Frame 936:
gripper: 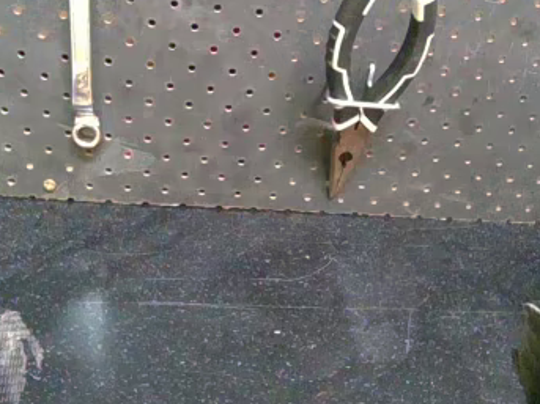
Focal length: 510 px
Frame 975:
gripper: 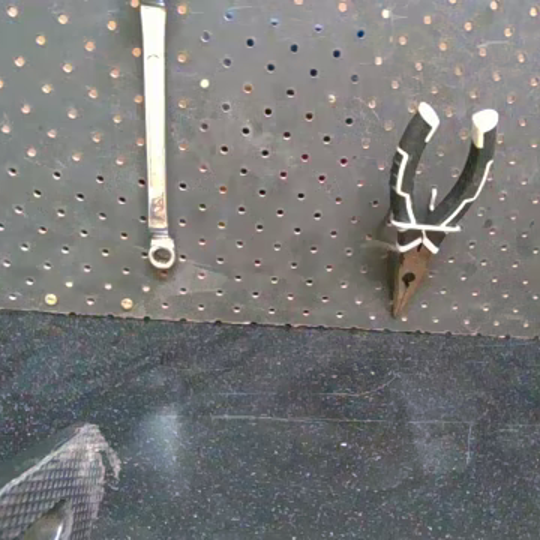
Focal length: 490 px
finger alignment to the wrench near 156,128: left 11.8 centimeters, up 2.0 centimeters
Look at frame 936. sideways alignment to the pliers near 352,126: right 4.5 centimeters
